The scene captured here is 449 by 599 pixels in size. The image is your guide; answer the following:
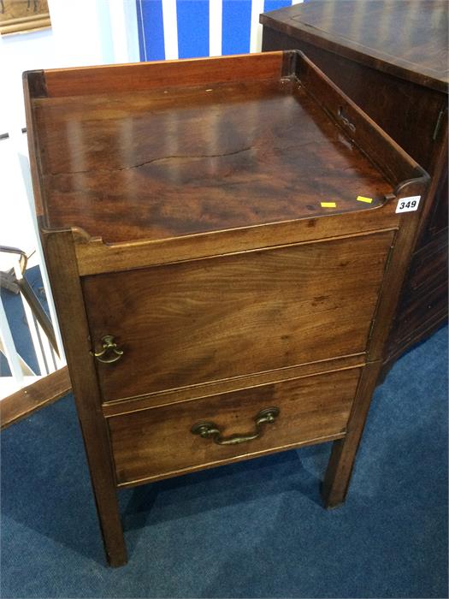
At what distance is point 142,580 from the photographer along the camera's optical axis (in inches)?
41.3

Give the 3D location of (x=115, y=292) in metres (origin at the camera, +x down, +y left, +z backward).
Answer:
(-0.01, 0.14, -0.67)

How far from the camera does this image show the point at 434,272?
1.29 m

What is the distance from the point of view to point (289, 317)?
77cm

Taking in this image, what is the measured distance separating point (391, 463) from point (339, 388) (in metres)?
0.47

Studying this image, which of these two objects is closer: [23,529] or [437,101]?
[437,101]

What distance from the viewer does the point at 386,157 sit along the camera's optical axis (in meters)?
0.75

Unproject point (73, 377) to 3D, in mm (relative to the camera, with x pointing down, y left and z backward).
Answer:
(107, 207, -729)

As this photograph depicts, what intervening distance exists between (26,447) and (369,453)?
0.83 metres

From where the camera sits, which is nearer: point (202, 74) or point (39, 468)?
point (202, 74)

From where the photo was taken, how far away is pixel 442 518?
1155 mm

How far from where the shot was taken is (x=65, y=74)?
941 millimetres

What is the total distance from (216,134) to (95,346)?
39 cm

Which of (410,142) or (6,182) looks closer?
(410,142)

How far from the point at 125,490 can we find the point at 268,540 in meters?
0.34

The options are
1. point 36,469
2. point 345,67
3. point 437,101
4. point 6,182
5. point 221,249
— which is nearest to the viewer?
point 221,249

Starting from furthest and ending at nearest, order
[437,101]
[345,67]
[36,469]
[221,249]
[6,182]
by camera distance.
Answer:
[6,182]
[36,469]
[345,67]
[437,101]
[221,249]

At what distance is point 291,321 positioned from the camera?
2.56ft

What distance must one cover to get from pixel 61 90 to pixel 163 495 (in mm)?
864

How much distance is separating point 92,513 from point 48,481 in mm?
140

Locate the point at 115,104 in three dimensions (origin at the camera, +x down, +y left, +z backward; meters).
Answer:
(-0.34, 0.19, -0.94)

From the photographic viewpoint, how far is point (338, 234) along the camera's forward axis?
70cm

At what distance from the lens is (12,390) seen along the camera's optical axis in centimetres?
145
